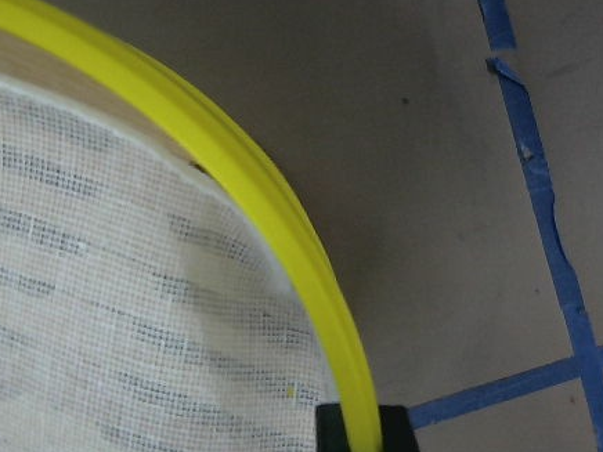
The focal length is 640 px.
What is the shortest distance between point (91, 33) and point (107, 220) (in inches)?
2.22

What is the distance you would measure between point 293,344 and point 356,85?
0.124m

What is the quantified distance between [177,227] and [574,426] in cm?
20.4

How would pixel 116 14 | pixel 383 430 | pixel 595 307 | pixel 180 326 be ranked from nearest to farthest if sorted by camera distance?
pixel 383 430, pixel 180 326, pixel 116 14, pixel 595 307

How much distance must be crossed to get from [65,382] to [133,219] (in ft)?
0.163

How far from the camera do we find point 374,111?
0.250 metres

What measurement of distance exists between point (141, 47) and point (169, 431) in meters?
0.145

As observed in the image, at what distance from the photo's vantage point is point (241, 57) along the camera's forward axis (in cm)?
24.6

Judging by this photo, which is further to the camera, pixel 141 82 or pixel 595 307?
pixel 595 307

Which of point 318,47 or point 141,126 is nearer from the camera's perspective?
point 141,126

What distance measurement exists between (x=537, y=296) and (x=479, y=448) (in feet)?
0.227

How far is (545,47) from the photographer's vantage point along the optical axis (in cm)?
24.8

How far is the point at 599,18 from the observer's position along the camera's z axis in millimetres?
247

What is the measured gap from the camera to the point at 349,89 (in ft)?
0.816

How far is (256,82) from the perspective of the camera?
0.811 ft

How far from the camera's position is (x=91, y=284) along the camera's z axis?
0.165 metres

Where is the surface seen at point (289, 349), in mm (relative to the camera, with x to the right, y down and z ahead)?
(-3, 31, 161)

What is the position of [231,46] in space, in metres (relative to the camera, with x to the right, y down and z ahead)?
(-0.027, -0.069, 0.245)

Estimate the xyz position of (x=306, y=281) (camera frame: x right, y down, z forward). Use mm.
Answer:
(1, 10, 122)

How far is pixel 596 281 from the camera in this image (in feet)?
0.863

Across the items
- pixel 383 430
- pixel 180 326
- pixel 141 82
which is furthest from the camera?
pixel 180 326

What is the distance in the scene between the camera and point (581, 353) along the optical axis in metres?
0.268

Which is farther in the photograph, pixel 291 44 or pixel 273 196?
pixel 291 44
